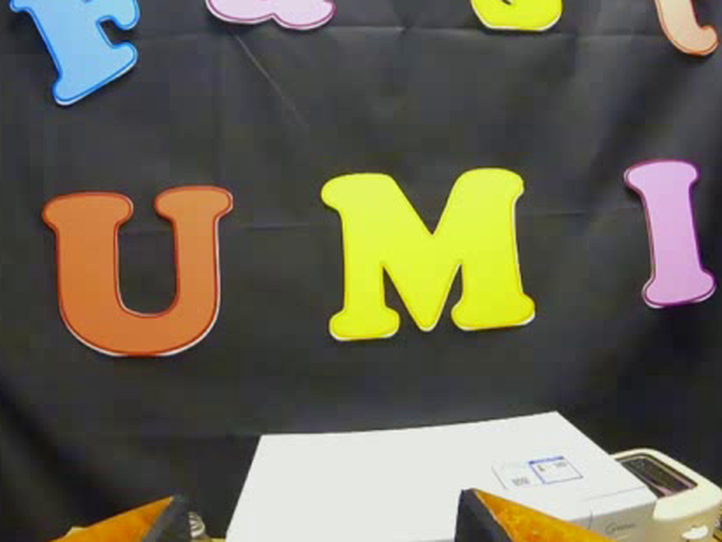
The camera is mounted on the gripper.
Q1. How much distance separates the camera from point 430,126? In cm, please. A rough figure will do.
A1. 87

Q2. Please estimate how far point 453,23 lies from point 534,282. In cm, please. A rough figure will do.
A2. 52

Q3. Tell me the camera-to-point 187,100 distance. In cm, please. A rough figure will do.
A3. 81

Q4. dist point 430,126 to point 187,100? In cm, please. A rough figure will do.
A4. 39

